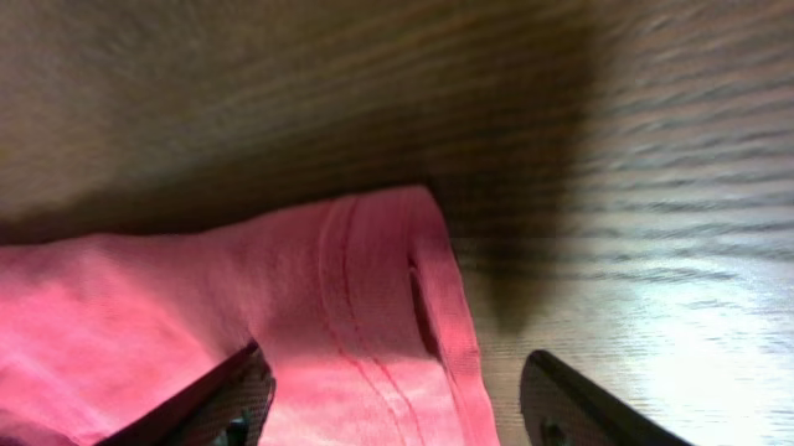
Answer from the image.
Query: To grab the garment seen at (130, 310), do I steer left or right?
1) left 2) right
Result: 1) left
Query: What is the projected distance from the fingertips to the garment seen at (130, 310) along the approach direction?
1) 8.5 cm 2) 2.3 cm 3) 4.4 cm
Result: 2) 2.3 cm
